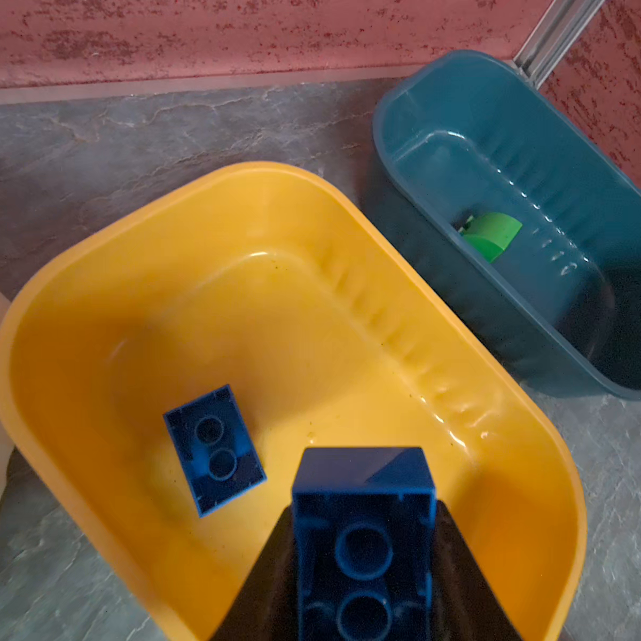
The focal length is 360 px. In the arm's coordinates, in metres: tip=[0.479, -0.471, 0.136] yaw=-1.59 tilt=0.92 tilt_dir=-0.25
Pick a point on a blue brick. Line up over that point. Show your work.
Blue brick: pixel (365, 555)
Spot straight below the gripper: (359, 526)
Offset right in the image ~ -0.003 m
Offset up in the image ~ -0.004 m
Image right, in the arm's axes = (cos(yaw), sin(yaw)) = (cos(-1.59), sin(-1.59)) = (-0.019, -1.000)
Image up, in the arm's axes = (-sin(yaw), cos(yaw)) = (1.000, -0.019)
Move = offset right * image right + offset up * image up = -0.003 * (-0.019, -1.000) + (-0.004) * (1.000, -0.019) = (-0.004, 0.003) m
New position = tip + move = (0.479, -0.471) + (-0.004, 0.003) = (0.475, -0.468) m
Length of the move = sqrt((-0.004)**2 + 0.003**2) = 0.005 m
Lined up before the move (within 0.02 m)? 0.005 < 0.02, so yes
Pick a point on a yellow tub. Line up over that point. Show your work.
Yellow tub: pixel (36, 311)
Spot straight below the gripper: (359, 526)
Offset right in the image ~ -0.111 m
Offset up in the image ~ 0.066 m
Image right, in the arm's axes = (cos(yaw), sin(yaw)) = (cos(-1.59), sin(-1.59)) = (-0.019, -1.000)
Image up, in the arm's axes = (-sin(yaw), cos(yaw)) = (1.000, -0.019)
Move = offset right * image right + offset up * image up = -0.111 * (-0.019, -1.000) + 0.066 * (1.000, -0.019) = (0.068, 0.110) m
New position = tip + move = (0.479, -0.471) + (0.068, 0.110) = (0.547, -0.361) m
Length of the move = sqrt(0.068**2 + 0.110**2) = 0.129 m
Lined up before the move (within 0.02 m)? 0.129 >= 0.02, so no
